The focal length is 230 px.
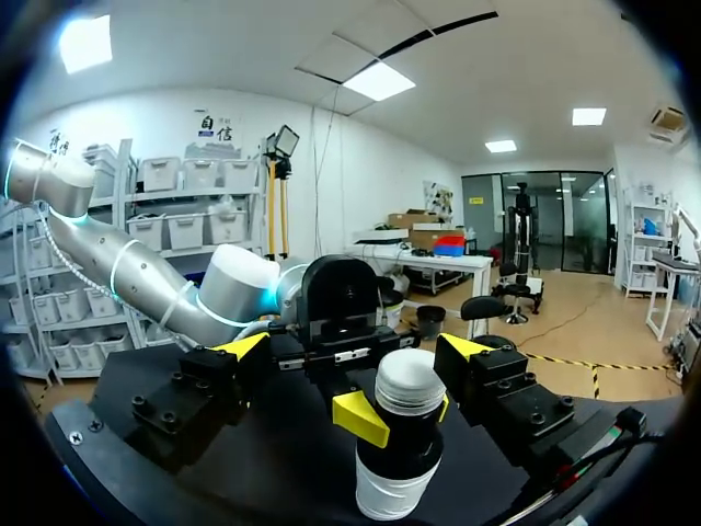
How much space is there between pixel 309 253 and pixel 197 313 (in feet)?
7.308

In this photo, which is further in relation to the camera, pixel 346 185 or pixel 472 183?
pixel 472 183

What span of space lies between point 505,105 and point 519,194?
1159 mm

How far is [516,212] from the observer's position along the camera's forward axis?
2185 millimetres

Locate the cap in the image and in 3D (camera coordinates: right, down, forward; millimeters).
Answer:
(411, 381), at (27, 59, 103)

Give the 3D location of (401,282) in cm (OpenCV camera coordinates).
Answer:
(56.0, 23.4, 286.7)

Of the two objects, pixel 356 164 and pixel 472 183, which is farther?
pixel 472 183

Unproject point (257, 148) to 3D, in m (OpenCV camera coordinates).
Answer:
(-0.989, -1.149, 1.952)

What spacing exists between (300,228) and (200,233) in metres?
1.176

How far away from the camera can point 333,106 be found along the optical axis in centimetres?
235.4

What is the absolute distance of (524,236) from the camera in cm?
218.7

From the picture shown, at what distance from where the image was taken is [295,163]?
2.247 m

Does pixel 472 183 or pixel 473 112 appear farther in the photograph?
pixel 472 183

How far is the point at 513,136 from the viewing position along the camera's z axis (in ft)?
8.745

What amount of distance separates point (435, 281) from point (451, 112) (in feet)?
7.631

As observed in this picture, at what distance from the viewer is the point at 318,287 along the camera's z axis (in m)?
0.192

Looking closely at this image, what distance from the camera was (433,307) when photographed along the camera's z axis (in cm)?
199.7

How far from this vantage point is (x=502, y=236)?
434.7 cm
